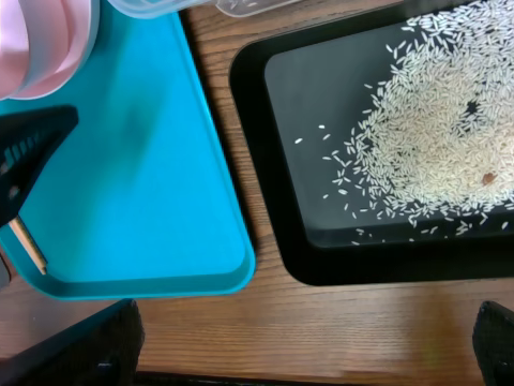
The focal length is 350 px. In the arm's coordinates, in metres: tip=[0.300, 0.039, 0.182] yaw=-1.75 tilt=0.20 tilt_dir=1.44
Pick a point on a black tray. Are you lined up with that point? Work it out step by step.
Black tray: at (284, 108)
Where the gripper would land: (358, 134)
Offset right in the image ~ -0.057 m
Offset up in the image ~ 0.016 m
Image right, in the arm's axes = (cos(yaw), sin(yaw)) = (cos(-1.75), sin(-1.75)) = (-0.178, -0.984)
Image up, in the arm's axes = (-sin(yaw), cos(yaw)) = (0.984, -0.178)
Move = offset right * image right + offset up * image up = -0.057 * (-0.178, -0.984) + 0.016 * (0.984, -0.178) = (0.026, 0.053) m
New position = tip + move = (0.300, 0.039) + (0.026, 0.053) = (0.326, 0.092) m
Length of the move = sqrt(0.026**2 + 0.053**2) = 0.059 m
Lined up (within 0.02 m)? 0.059 >= 0.02, so no
